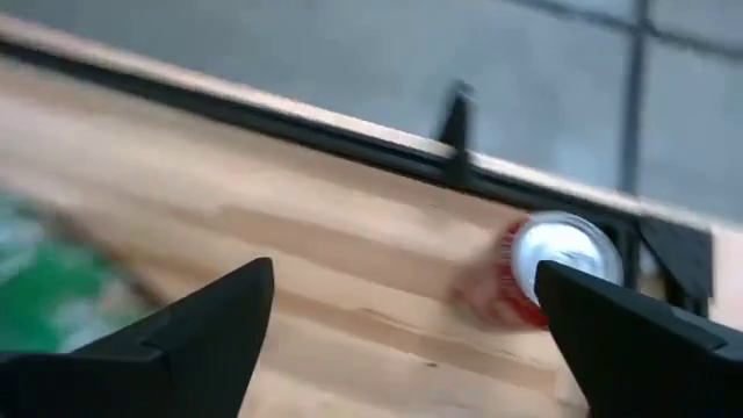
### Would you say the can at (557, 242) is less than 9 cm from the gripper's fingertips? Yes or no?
no

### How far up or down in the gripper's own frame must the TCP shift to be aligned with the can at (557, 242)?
down: 3.0 cm

